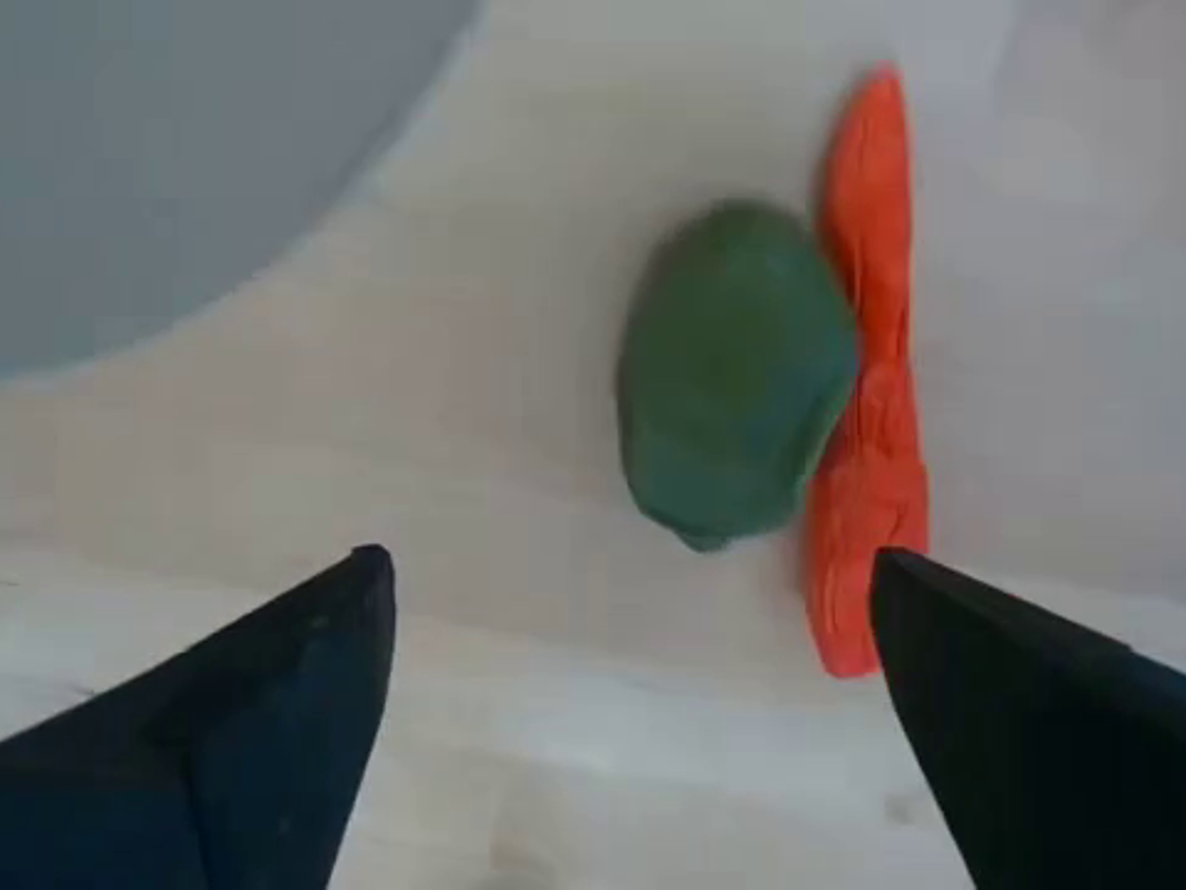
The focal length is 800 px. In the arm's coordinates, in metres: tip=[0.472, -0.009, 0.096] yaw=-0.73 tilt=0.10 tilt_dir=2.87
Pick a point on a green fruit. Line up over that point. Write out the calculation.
Green fruit: at (742, 344)
Going straight down, the gripper lands at: (645, 434)
Gap right in the image ≈ 0.017 m
Gap up in the image ≈ 0.019 m
Image right, in the arm's axes = (cos(yaw), sin(yaw)) = (cos(-0.73), sin(-0.73)) = (0.745, -0.667)
Image up, in the arm's axes = (-sin(yaw), cos(yaw)) = (0.667, 0.745)
Move = gap right * image right + gap up * image up = 0.017 * (0.745, -0.667) + 0.019 * (0.667, 0.745) = (0.025, 0.003) m
Goal = tip + move = (0.472, -0.009) + (0.025, 0.003) = (0.497, -0.006) m
Length of the move = sqrt(0.025^2 + 0.003^2) = 0.025 m
Lined up before the move (within 0.02 m)? 0.025 >= 0.02, so no
